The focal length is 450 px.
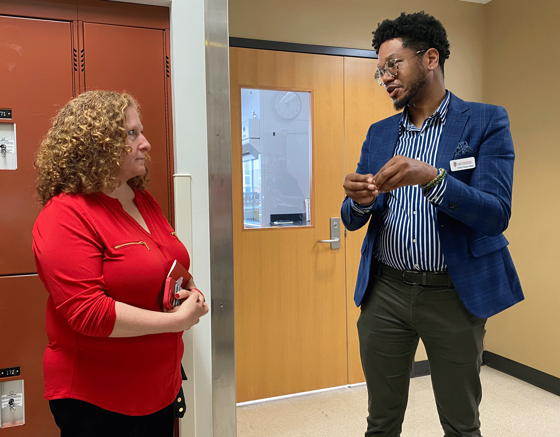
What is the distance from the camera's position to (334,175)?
311 centimetres

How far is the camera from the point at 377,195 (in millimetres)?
1562

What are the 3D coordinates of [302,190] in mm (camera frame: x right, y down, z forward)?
(152, -192, 3059)

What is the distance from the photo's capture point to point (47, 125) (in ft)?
5.92

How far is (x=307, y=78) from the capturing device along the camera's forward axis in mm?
3004

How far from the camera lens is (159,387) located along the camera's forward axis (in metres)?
1.35

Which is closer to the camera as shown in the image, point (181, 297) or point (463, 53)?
point (181, 297)

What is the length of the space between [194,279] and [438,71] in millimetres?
1300

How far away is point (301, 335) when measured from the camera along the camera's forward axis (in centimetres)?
306

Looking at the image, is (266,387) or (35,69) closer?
(35,69)

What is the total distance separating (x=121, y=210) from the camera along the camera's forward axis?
4.48 feet

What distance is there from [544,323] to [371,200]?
91.2 inches

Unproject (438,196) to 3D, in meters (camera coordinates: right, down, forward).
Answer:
(0.48, -0.07, 1.35)

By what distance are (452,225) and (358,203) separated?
0.32m

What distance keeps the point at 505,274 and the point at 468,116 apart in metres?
0.54

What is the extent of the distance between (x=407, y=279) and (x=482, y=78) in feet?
8.71

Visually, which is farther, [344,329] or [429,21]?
[344,329]

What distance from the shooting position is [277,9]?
2.91 metres

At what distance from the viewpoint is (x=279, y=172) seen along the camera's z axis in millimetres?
2998

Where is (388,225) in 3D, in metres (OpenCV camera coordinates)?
(0.39, 0.03, 1.59)

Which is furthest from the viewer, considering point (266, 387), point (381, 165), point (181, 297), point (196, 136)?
point (266, 387)

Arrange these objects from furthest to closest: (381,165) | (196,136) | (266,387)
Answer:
(266,387) → (196,136) → (381,165)

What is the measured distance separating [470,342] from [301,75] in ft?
6.89
